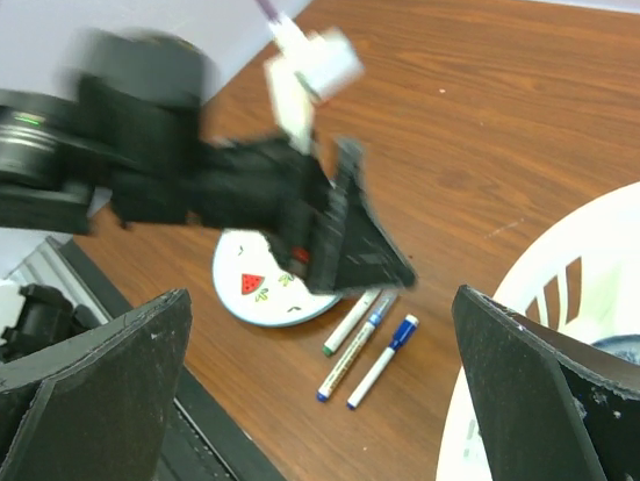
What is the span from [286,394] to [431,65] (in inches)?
19.74

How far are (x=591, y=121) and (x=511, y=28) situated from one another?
0.709 ft

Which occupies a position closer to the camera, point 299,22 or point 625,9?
point 625,9

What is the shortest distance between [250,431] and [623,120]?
53.3 centimetres

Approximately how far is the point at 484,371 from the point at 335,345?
369mm

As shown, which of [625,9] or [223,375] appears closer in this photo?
[223,375]

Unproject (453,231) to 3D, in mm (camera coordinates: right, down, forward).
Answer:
(149, -10, 509)

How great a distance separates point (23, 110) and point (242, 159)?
129 millimetres

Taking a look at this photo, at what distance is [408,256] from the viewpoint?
513 mm

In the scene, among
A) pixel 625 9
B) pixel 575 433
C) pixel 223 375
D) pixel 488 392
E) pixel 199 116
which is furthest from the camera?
pixel 625 9

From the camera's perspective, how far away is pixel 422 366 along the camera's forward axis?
0.44m

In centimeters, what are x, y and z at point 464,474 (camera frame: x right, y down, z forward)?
(8.0, 12.9, 24.9)

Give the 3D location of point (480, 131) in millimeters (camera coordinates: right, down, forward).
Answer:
(202, -136, 572)

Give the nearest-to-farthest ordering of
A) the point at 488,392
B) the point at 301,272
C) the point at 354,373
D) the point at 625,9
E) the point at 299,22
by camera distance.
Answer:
the point at 488,392, the point at 301,272, the point at 354,373, the point at 625,9, the point at 299,22

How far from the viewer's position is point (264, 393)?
1.599 ft

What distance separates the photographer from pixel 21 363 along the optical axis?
0.09 metres

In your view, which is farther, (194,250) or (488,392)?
(194,250)

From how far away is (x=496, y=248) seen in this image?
18.91 inches

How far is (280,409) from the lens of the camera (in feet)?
1.54

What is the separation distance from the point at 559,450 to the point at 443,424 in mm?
357

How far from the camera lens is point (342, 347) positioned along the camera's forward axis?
48.3cm

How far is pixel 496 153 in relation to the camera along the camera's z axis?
1.784 ft

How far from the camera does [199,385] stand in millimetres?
522
